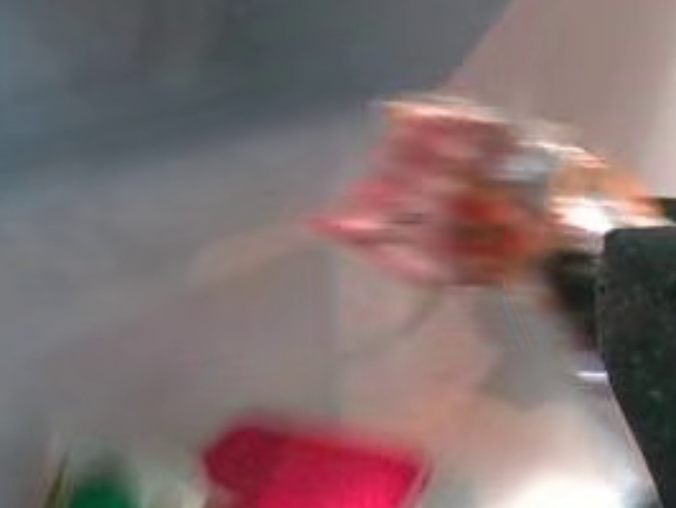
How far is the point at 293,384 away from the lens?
495 millimetres

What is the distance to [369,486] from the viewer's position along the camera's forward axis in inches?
16.68

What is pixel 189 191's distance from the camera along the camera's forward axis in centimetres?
42.8

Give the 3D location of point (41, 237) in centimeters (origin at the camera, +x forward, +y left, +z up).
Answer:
(37.7, 11.1, 0.6)

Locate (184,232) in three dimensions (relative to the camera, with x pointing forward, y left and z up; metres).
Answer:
(0.411, 0.062, 0.008)

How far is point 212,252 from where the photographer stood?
1.396ft

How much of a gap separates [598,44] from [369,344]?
189 millimetres

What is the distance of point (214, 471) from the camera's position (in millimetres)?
434

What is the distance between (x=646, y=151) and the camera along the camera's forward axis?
0.45 m

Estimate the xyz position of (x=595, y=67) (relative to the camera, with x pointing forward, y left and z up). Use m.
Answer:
(0.455, -0.108, 0.080)

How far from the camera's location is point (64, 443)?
0.38 metres

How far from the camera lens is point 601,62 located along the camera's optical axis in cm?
45.3

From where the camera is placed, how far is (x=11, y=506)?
15.31 inches

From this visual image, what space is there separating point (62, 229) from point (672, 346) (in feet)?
1.06
